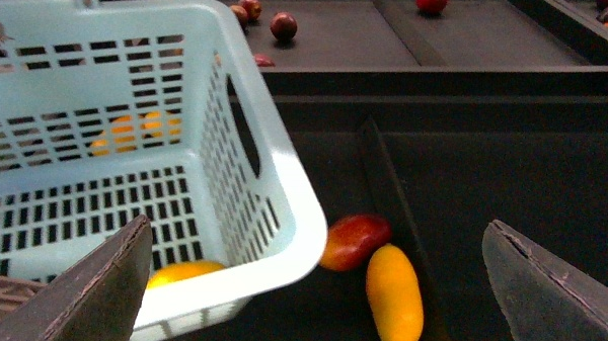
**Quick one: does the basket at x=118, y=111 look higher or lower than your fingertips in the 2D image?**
The basket at x=118, y=111 is higher in the 2D image.

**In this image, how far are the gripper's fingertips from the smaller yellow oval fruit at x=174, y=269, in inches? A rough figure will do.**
Approximately 12 in.

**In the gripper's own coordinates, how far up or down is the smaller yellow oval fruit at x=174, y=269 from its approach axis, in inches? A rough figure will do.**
Move 8 in down.

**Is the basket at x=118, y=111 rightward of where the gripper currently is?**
No

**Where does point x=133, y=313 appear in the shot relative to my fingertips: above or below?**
In the shot, point x=133, y=313 is below the fingertips.

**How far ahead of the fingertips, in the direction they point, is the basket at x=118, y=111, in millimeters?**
Close to 326 mm.

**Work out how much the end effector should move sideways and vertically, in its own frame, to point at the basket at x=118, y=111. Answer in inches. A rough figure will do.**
Move 8 in left and 5 in down.

